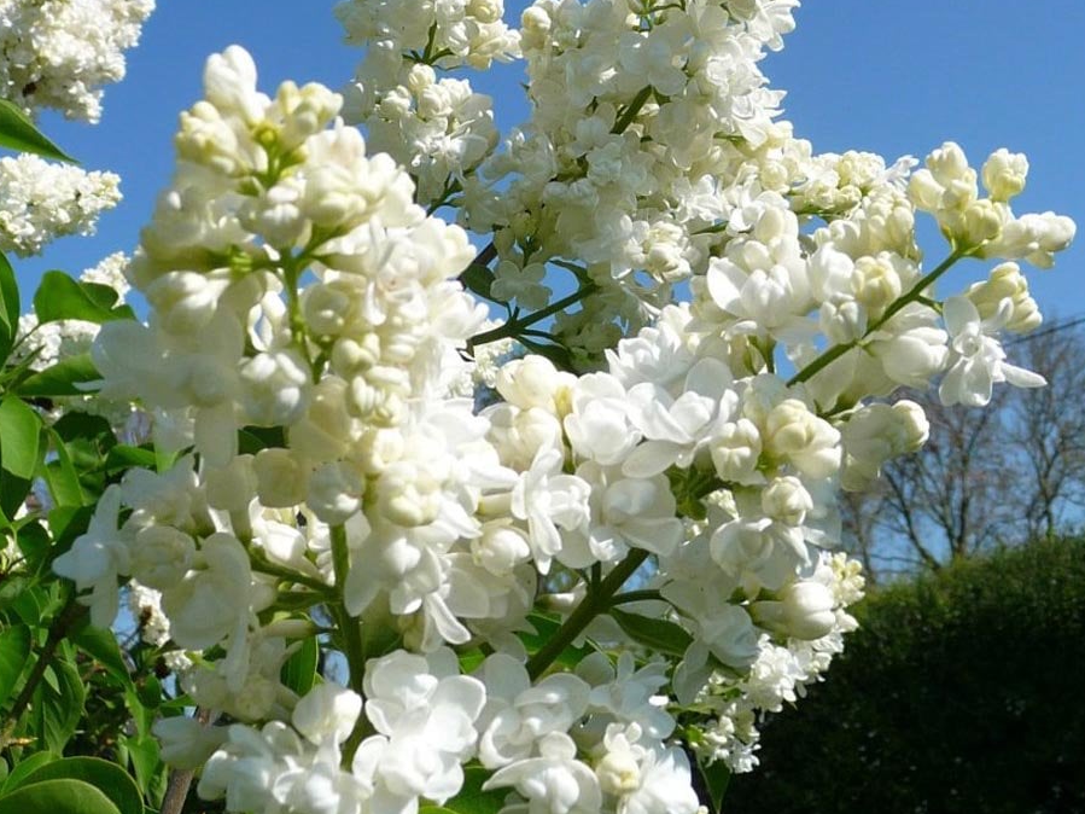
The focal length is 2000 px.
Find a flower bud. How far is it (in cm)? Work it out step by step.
Location: (798, 611)
Edges: (753, 617), (833, 606)
Size in the image = √((833 − 753)² + (617 − 606)²) = 81 px
Actual size ≈ 1.6 cm
Depth = focal length × actual size / size in the image = 2000 × 1.6 / 81 = 39.5 cm
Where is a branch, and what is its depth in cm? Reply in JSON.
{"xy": [29, 687], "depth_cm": 59.2}
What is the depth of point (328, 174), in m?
0.345
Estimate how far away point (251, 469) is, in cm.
36.6
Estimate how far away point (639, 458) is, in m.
0.385
